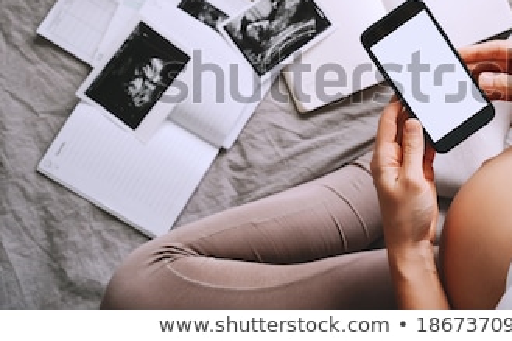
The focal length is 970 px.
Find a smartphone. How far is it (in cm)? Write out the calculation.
Position in the image: (427, 73)
Opposite edges: (386, 14), (469, 134)
Apparent size = sqrt((469 - 386)**2 + (134 - 14)**2) = 146 px
Physical size ~ 13.8 cm
Distance = focal length * physical size / apparent size = 970 * 13.8 / 146 = 91.7 cm
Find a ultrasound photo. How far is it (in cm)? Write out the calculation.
Position in the image: (277, 27)
Opposite edges: (240, 49), (315, 2)
Apparent size = sqrt((315 - 240)**2 + (49 - 2)**2) = 89 px
Physical size ~ 9.4 cm
Distance = focal length * physical size / apparent size = 970 * 9.4 / 89 = 102.4 cm
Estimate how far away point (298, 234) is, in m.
0.965
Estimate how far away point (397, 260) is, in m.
0.857
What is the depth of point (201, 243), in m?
0.957
